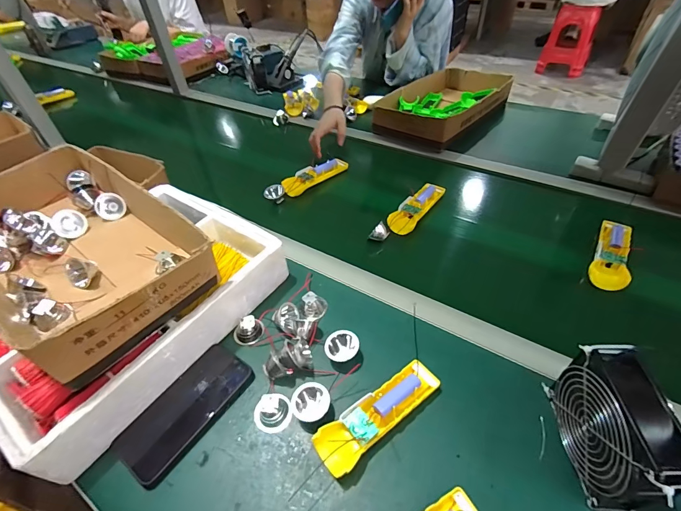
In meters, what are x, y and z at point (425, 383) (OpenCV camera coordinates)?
(0.105, 0.159, 0.436)

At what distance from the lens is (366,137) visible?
3.260ft

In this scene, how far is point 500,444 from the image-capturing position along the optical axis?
0.395 metres

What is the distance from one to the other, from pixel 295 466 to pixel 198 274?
0.257 metres

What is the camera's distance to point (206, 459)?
0.404m

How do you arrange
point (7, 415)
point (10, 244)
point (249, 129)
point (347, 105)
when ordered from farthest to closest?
point (249, 129) → point (347, 105) → point (10, 244) → point (7, 415)

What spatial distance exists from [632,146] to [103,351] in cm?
89.6

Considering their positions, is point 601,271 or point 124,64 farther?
point 124,64

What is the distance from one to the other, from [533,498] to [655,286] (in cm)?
103.3

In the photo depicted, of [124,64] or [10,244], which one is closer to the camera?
[10,244]

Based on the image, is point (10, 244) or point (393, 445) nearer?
point (393, 445)

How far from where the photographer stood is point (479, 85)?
1.044 metres

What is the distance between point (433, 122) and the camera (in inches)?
32.61

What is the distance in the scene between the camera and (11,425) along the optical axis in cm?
37.5

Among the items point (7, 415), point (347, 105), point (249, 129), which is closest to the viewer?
point (7, 415)

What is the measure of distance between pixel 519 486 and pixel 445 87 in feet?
3.567

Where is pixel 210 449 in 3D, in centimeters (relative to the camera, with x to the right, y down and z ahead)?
(-15.2, 22.7, 41.1)

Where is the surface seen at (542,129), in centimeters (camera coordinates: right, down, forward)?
(58.0, -36.1, 100.7)

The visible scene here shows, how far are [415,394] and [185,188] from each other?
1.315 m

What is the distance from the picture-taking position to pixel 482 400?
426mm

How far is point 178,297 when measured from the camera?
0.440 m

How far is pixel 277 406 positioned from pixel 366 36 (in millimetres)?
1078

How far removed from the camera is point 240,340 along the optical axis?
0.513m
